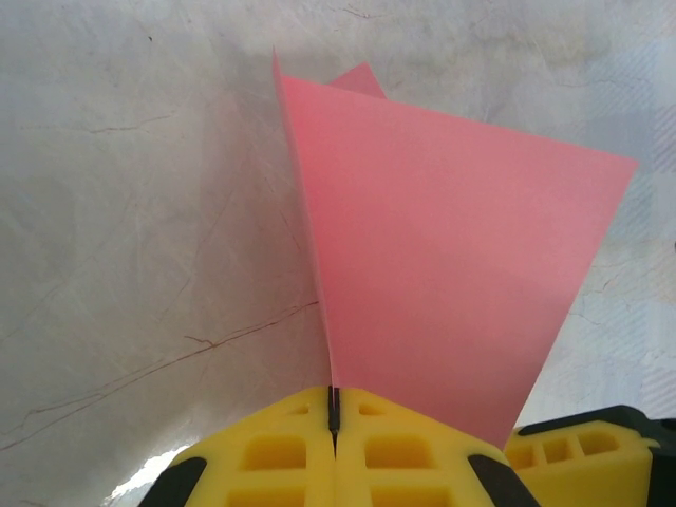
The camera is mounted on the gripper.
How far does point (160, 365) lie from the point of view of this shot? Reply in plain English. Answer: The picture puts point (160, 365) at a depth of 94 mm.
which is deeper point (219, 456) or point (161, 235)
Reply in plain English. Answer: Looking at point (219, 456) and point (161, 235), the one further back is point (161, 235).
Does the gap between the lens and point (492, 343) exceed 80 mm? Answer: yes
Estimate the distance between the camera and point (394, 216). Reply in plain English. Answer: Point (394, 216) is at a depth of 124 mm.
